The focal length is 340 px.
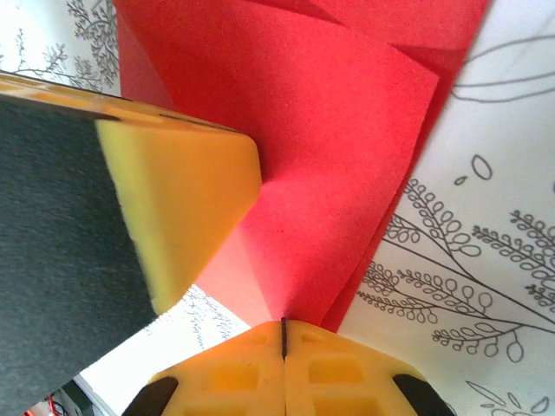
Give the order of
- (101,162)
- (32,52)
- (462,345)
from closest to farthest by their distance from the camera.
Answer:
(101,162) → (462,345) → (32,52)

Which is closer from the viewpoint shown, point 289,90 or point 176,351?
point 289,90

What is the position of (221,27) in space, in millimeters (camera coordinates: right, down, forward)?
(-13, -41, 77)

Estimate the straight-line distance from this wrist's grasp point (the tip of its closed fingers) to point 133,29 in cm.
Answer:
9.6

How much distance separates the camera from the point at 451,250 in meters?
0.065

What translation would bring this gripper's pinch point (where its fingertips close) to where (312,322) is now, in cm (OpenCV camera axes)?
(0.8, -0.4, 0.0)

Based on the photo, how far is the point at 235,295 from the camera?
0.370 ft

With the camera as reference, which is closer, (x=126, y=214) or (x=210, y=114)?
(x=126, y=214)

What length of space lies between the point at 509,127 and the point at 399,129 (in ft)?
0.056

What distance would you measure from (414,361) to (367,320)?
0.046 feet

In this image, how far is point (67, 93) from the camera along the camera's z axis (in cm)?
6.7

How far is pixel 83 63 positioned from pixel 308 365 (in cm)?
12.2

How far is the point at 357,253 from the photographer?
0.255 feet

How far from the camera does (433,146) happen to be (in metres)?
0.061

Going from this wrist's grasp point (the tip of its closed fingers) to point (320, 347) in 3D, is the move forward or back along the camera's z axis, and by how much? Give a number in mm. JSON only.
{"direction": "back", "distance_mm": 20}

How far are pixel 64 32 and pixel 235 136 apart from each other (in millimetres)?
93

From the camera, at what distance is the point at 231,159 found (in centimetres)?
7.1

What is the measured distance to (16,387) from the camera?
0.055 m

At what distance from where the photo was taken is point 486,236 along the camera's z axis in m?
0.060

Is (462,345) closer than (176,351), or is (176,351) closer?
(462,345)

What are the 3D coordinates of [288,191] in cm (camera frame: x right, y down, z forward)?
(0.2, -0.4, 8.3)

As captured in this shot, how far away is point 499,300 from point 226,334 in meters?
0.092

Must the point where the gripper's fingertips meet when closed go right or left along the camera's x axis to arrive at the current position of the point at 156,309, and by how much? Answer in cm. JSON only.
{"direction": "left", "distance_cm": 2.3}

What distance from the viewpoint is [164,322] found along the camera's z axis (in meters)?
0.153

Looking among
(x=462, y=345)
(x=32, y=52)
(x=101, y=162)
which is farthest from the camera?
(x=32, y=52)

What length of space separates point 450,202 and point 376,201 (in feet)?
0.046

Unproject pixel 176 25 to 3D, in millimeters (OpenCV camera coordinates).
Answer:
(-26, -46, 84)
